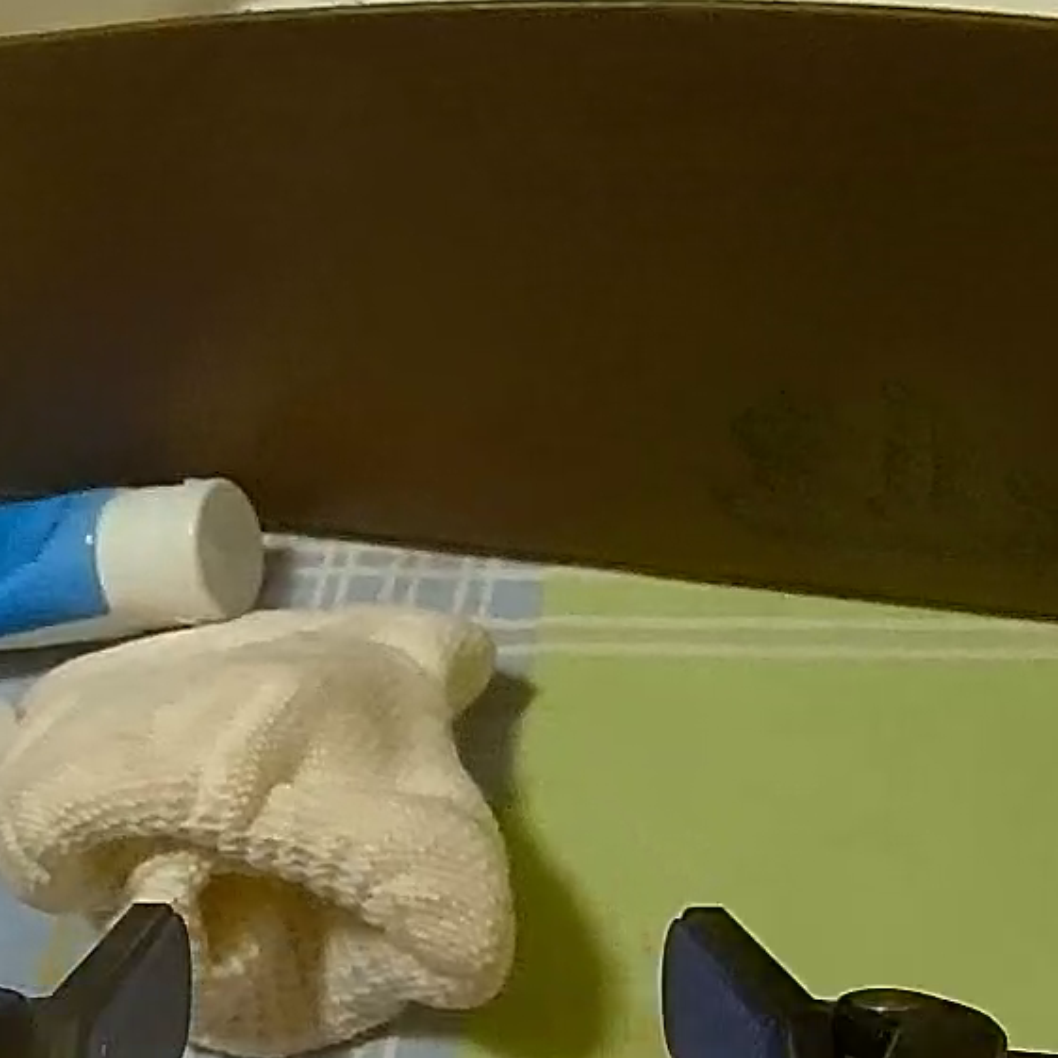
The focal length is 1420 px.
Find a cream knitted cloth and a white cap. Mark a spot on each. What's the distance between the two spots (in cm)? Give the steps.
Cream knitted cloth: at (266, 772), depth ≈ 18.9 cm
White cap: at (172, 549), depth ≈ 25.6 cm
Difference across the image ≈ 4.1 cm
Depth difference = 25.6 - 18.9 = 6.7 cm
Straight-line distance = √(difference across the image² + depth difference²) = √(4.1² + 6.7²) = 7.9 cm
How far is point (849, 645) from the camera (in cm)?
23.9
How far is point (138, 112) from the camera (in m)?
0.201
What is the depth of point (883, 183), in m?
0.170
